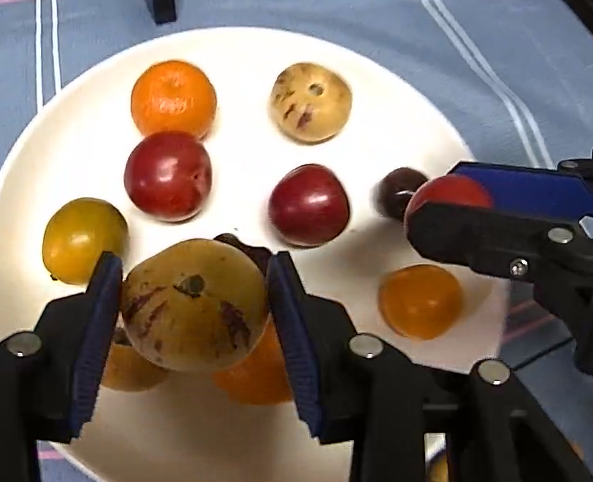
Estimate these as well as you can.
From where the camera sits, does the spot at (308, 230) lie nearer than the spot at (20, 434)? Answer yes or no.
no
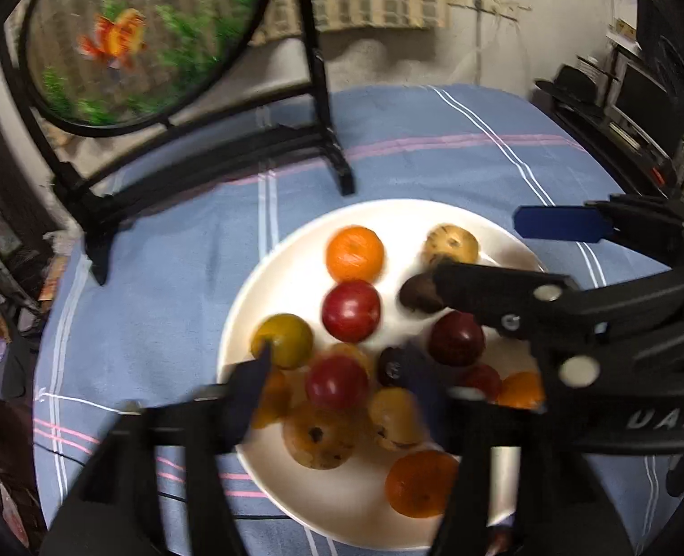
From where the camera sits, does the spot at (438, 413) lie nearer than the spot at (380, 466)? Answer yes or no.
yes
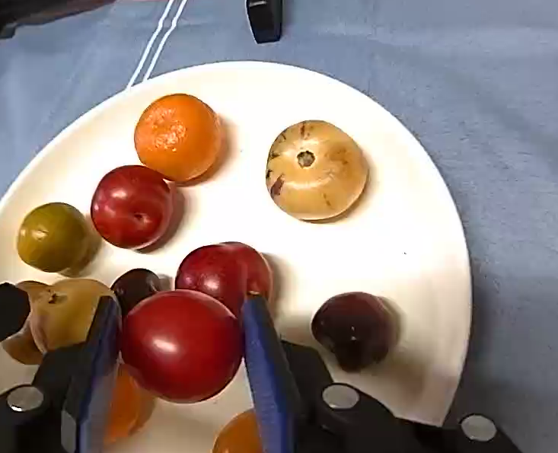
From where the camera sits, does the spot at (321, 259) lie nearer than the spot at (545, 375)? Answer yes or no.
no
